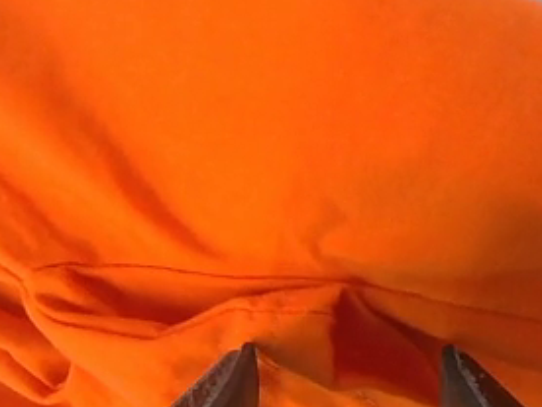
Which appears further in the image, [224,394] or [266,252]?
[266,252]

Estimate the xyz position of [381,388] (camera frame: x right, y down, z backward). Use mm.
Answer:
(23, 38, -153)

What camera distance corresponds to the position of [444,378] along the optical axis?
0.133m

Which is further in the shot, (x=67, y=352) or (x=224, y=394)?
(x=67, y=352)

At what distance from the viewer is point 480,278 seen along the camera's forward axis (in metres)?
0.139

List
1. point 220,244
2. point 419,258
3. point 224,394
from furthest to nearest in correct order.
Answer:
point 220,244 > point 419,258 > point 224,394

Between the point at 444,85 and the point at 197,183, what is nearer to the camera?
the point at 444,85

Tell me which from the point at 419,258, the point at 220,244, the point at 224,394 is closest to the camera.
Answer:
the point at 224,394

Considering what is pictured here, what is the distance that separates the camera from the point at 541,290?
13.5cm

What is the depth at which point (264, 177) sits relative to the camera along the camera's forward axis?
15.3 centimetres

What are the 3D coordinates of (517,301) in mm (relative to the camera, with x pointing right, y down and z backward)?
(46, 18, -138)

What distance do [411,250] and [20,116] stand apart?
9.0 centimetres

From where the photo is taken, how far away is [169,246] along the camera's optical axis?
167 mm

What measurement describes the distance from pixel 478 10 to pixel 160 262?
0.085m

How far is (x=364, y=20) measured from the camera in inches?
5.41

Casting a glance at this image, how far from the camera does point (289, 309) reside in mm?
156

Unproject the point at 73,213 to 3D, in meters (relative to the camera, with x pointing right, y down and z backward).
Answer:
(-0.044, 0.003, -0.178)

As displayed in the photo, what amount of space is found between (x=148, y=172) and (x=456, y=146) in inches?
2.62

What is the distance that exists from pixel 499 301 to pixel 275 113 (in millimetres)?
56

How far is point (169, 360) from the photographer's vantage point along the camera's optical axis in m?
0.166

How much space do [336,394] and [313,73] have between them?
0.214 feet

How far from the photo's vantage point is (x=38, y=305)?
17.6 centimetres

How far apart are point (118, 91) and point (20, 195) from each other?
39 millimetres
